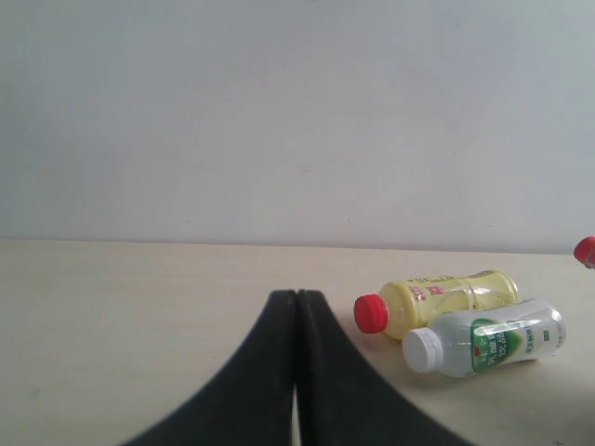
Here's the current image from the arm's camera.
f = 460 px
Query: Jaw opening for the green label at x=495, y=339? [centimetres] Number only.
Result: 4.1
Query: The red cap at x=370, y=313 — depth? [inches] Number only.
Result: 19.3
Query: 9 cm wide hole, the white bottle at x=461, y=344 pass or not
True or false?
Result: True
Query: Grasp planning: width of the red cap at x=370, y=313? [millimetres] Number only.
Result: 37
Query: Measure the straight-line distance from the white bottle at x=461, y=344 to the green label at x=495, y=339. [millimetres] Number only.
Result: 38
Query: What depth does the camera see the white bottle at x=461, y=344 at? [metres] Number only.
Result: 0.436
